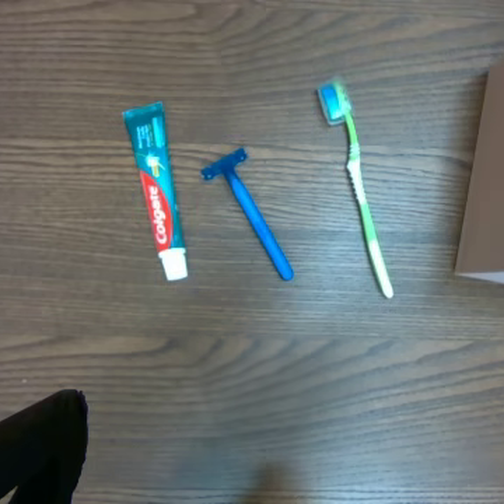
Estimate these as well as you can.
Would nudging the Colgate toothpaste tube @ x=144, y=119 rightward in the camera's view give it more room from the blue razor @ x=224, y=165?
[A] yes
[B] no
B
To push the blue razor @ x=224, y=165 toward the Colgate toothpaste tube @ x=144, y=119, which side of the blue razor @ x=224, y=165 does my hand go on, right or left, from the camera's view?
[A] right
[B] left
A
